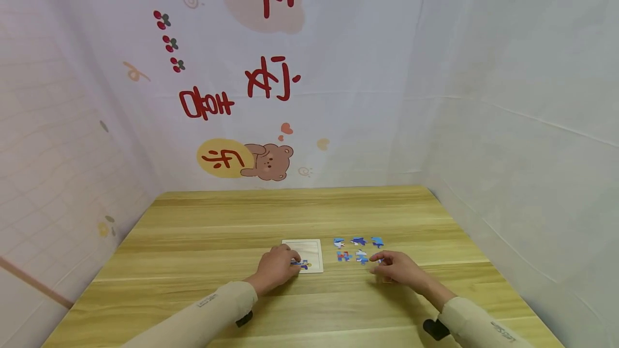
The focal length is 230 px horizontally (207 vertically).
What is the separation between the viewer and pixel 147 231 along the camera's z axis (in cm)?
67.0

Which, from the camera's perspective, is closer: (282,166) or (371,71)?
(371,71)

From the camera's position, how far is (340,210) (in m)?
0.757

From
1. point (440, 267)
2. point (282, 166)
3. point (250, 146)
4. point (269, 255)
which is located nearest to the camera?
point (269, 255)

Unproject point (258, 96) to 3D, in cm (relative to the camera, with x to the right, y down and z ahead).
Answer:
(-14.1, -23.2, 61.4)

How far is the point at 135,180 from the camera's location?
0.681 metres

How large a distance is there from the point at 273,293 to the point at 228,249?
0.637 feet

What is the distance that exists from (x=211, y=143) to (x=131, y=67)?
0.270 metres

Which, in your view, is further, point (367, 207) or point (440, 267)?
point (367, 207)

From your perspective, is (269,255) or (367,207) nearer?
(269,255)

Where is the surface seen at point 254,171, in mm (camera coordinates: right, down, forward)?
(-196, -5, 787)

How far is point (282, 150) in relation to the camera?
75.0 centimetres

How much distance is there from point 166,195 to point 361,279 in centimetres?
70.2

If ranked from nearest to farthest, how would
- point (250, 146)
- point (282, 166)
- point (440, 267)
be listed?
point (440, 267)
point (250, 146)
point (282, 166)

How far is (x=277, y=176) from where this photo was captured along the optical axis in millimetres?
810

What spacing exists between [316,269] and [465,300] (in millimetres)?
314

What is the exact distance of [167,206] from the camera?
0.745 metres

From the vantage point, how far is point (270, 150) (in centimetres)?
73.9

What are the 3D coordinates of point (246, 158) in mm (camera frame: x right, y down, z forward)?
(-215, -55, 746)

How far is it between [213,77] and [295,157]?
351 millimetres

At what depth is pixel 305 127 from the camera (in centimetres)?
70.4

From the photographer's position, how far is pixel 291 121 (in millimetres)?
685

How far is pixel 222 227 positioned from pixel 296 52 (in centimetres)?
57.9
